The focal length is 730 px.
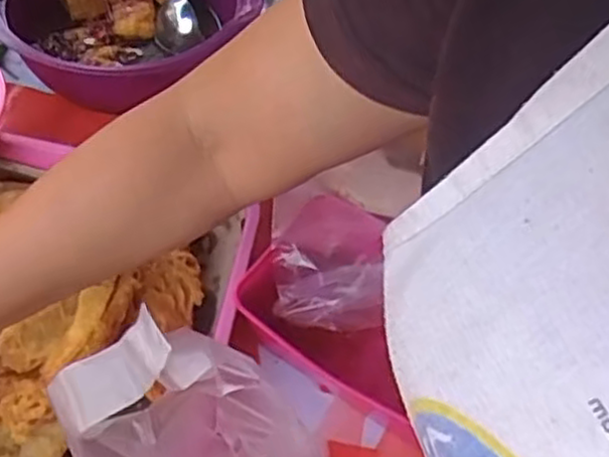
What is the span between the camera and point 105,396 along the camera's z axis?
319 millimetres

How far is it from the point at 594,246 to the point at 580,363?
3.8 cm

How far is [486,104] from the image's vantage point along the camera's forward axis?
0.242 m

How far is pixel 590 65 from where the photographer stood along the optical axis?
0.205m

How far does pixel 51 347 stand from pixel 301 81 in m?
0.230

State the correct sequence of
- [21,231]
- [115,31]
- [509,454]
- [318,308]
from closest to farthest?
1. [509,454]
2. [21,231]
3. [318,308]
4. [115,31]

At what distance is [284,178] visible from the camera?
0.365 meters

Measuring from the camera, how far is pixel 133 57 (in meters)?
0.639

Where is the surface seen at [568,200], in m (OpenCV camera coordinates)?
(0.077, -0.009, 0.224)

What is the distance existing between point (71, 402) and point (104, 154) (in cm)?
12.0

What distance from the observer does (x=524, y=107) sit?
0.227 m

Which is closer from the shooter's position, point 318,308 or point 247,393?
point 247,393

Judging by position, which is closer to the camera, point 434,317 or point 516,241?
point 516,241

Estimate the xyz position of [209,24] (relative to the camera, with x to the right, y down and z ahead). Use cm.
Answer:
(-8.4, -18.2, 63.5)

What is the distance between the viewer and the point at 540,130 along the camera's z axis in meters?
0.226

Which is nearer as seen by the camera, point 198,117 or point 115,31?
point 198,117

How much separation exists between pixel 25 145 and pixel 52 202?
212 millimetres

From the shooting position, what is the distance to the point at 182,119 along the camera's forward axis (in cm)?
35.7

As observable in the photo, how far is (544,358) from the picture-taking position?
24.2 cm

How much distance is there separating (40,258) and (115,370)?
0.071 metres

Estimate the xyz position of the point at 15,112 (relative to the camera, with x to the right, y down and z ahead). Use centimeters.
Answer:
(-25.8, -10.3, 62.8)

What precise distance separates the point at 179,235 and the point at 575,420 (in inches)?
8.47

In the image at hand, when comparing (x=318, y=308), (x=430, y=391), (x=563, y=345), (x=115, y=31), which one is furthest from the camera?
(x=115, y=31)
